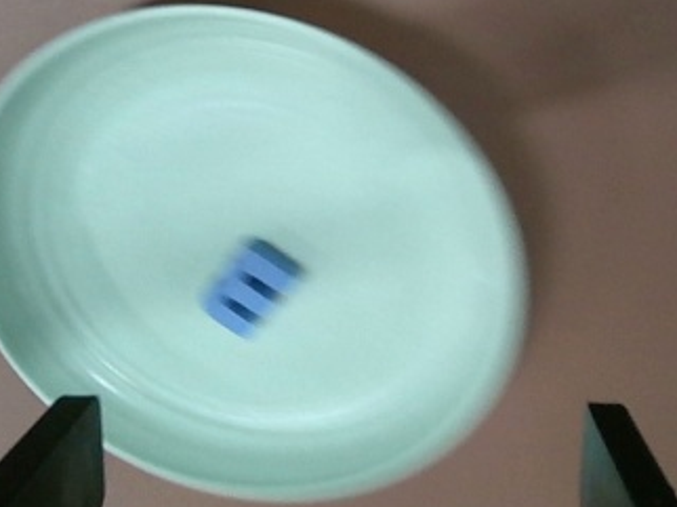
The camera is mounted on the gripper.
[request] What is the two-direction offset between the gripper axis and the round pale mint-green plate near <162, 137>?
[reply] 7 centimeters to the left / 5 centimeters up.
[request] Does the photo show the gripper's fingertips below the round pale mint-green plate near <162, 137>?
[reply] Yes.
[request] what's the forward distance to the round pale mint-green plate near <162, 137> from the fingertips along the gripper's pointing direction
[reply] Around 13 centimeters.
